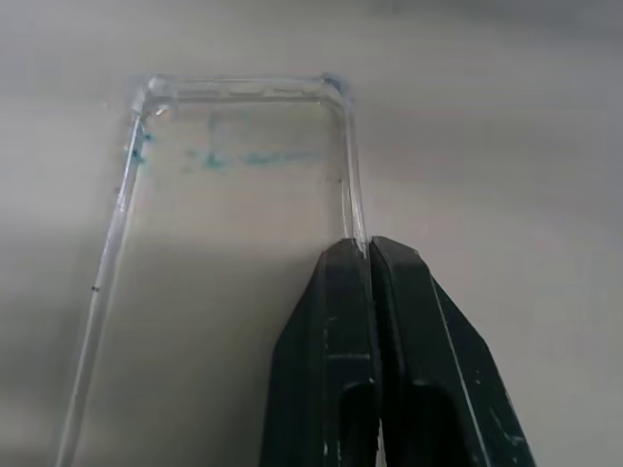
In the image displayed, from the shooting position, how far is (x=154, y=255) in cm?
10.4

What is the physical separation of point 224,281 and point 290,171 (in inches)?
1.33

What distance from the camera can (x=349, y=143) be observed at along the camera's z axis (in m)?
0.118

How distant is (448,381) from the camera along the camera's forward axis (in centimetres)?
5.7

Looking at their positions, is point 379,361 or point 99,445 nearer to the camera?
point 379,361

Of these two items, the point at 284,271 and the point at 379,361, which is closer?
the point at 379,361

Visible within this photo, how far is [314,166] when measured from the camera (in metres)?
0.115

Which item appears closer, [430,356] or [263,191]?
[430,356]

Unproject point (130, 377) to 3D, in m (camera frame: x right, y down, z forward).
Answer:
(-0.037, 0.030, 0.091)

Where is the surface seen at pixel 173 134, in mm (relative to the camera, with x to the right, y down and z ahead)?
(-38, -27, 121)

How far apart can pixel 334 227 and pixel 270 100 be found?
0.046 metres

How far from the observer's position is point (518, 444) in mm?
53

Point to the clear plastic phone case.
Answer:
[233,190]

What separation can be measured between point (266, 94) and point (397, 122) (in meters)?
0.039

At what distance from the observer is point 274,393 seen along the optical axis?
0.060 m

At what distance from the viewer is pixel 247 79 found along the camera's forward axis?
13.3 centimetres

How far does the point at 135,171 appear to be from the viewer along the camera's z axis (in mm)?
115

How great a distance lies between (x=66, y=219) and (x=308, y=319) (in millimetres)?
75
